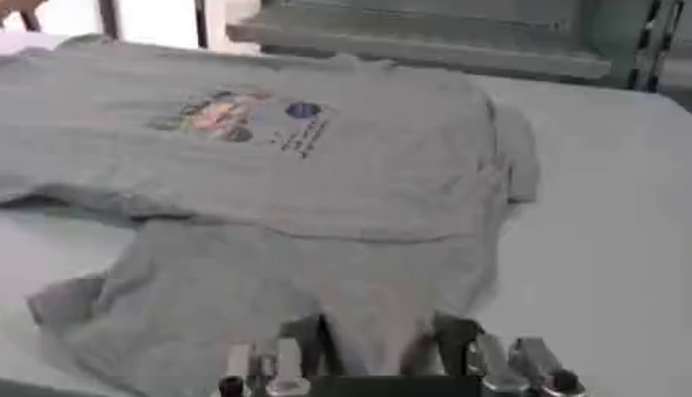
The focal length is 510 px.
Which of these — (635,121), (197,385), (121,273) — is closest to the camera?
(197,385)

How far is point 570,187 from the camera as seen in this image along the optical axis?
15.21 inches

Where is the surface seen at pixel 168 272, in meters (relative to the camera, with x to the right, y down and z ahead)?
(-0.089, 0.037, 0.259)

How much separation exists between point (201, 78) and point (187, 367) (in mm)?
461

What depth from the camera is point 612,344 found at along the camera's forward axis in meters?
0.230

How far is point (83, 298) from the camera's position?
0.235 metres

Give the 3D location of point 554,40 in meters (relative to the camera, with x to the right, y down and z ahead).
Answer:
(0.541, -0.407, 1.307)

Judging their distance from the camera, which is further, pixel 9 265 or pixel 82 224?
pixel 82 224

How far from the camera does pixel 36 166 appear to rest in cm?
37.2

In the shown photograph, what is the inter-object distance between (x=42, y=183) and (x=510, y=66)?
1.051 meters

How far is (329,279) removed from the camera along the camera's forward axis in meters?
0.256

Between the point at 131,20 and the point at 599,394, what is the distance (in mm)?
2095

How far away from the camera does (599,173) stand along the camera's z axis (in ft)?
1.359

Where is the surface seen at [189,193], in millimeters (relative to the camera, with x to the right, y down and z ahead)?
(-102, -3, 340)

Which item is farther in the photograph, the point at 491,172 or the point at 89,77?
the point at 89,77

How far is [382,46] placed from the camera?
1.202 meters

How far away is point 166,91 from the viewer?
0.551m

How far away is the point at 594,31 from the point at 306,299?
1350 millimetres

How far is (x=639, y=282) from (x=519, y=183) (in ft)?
0.414

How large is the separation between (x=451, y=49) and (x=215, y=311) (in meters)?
1.066

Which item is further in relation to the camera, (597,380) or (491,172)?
(491,172)

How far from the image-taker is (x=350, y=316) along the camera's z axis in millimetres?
226

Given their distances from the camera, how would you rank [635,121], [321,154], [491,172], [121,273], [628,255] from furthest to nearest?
[635,121]
[321,154]
[491,172]
[628,255]
[121,273]
